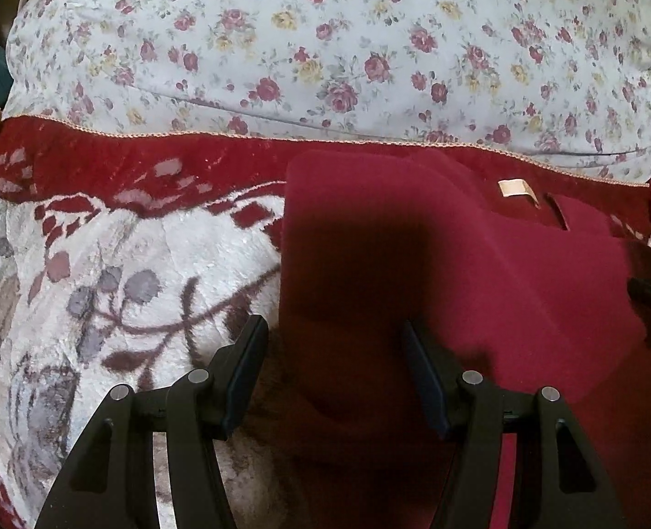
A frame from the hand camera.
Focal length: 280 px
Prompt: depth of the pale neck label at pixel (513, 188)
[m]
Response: Approx. 0.201 meters

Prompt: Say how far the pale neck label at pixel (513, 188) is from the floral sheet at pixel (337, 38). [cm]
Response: Approx. 21.7 centimeters

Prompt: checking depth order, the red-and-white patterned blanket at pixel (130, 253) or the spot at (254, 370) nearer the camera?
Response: The spot at (254, 370)

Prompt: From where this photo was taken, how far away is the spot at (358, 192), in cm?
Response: Approx. 12.4 centimeters

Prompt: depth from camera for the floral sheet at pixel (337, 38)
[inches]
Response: Approx. 8.2 inches

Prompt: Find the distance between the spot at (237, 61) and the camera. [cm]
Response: Approx. 22.2 centimeters

